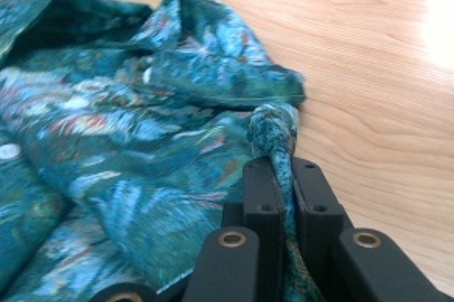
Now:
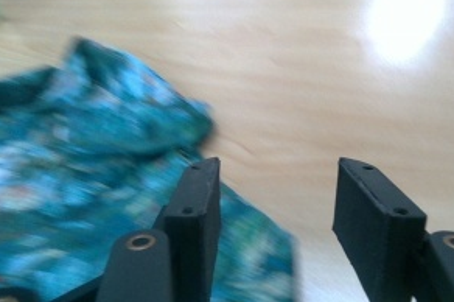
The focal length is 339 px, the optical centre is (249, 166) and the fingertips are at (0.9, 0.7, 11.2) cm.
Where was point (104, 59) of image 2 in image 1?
[201, 8]
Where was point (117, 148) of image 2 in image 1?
[198, 98]
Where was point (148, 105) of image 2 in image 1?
[241, 62]
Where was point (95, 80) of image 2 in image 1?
[187, 29]
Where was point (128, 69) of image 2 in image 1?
[224, 21]
